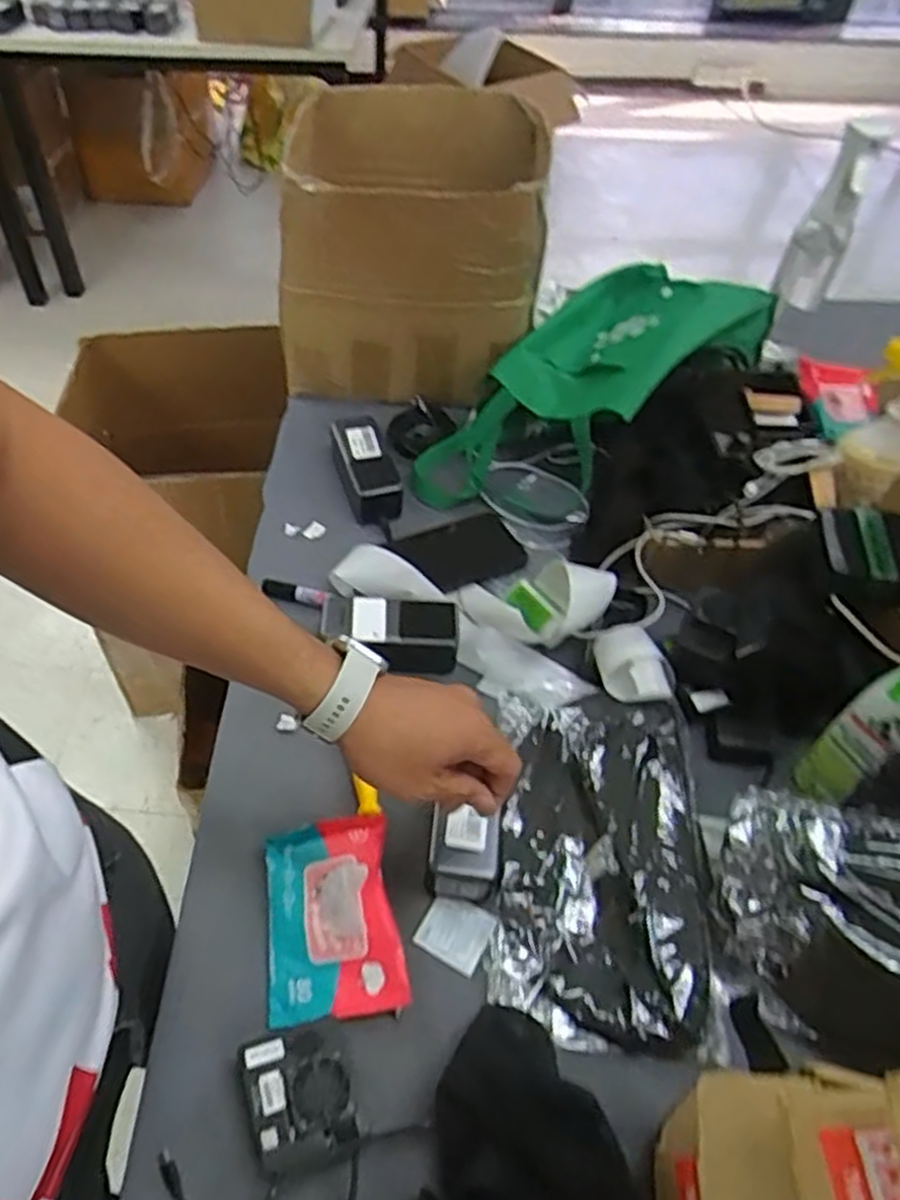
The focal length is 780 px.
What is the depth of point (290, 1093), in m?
0.497
